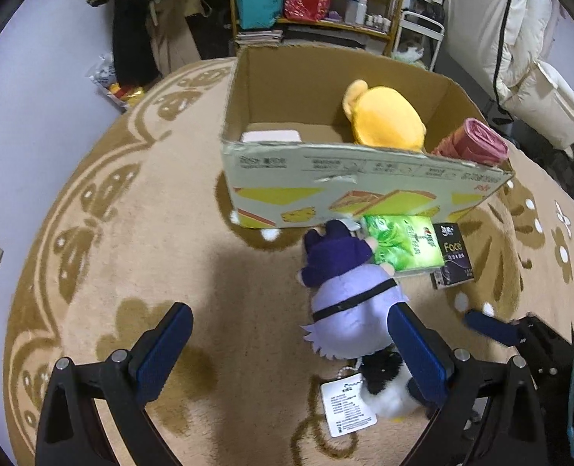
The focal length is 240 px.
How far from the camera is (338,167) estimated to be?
0.132 m

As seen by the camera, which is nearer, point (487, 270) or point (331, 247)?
point (331, 247)

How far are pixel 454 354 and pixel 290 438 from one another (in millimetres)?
149

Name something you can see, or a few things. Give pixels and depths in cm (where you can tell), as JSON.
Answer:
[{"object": "purple plush doll", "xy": [351, 300], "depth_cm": 14.5}, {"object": "white flat pack", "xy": [270, 136]}, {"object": "dark tissue pack", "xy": [455, 260], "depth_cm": 18.7}, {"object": "yellow plush", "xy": [384, 118], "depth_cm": 20.3}, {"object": "pink rolled cloth", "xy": [474, 141], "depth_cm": 11.6}, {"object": "green tissue pack", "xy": [403, 246], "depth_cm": 18.1}]

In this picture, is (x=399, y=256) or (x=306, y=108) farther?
(x=306, y=108)

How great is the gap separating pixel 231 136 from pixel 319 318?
0.136 m

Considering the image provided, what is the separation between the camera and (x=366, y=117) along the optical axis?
0.209 metres

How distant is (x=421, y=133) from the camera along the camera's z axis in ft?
0.678

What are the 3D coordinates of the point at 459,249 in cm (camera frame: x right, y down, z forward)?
(17.3, 1.6, 19.3)

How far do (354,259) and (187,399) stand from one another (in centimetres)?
17.1

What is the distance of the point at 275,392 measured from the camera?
0.504 feet

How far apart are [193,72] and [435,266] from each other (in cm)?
54.6

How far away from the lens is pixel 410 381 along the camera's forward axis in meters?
0.125

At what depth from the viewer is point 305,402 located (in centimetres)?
15.1

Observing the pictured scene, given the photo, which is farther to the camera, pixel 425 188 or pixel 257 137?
pixel 257 137

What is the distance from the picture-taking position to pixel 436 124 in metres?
0.237

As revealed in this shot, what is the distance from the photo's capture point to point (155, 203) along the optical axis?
8.70 inches

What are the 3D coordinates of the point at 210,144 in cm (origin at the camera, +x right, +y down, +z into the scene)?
(-9.1, -10.6, 26.0)
